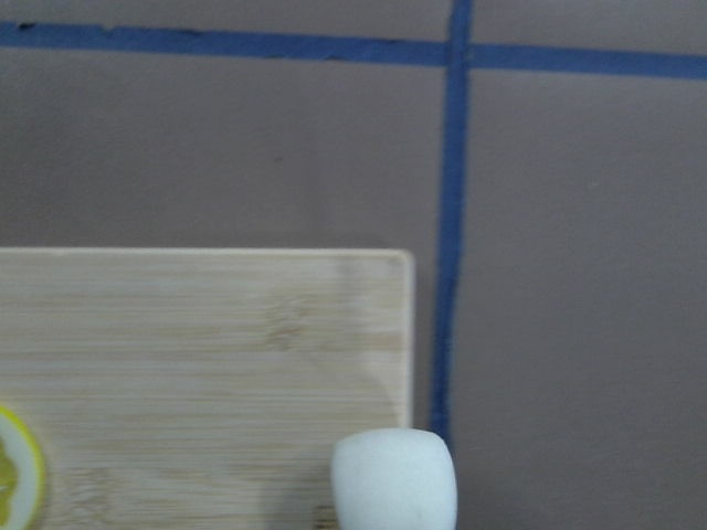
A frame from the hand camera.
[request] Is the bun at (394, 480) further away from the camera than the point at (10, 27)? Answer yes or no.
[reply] no
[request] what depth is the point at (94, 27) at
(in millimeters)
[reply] ~196 mm
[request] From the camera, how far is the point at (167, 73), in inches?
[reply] ~7.7 in
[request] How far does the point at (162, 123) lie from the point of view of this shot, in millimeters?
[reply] ~196 mm
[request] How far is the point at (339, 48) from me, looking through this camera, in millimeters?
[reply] ~199 mm
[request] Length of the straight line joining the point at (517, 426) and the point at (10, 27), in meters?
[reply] ~0.246 m
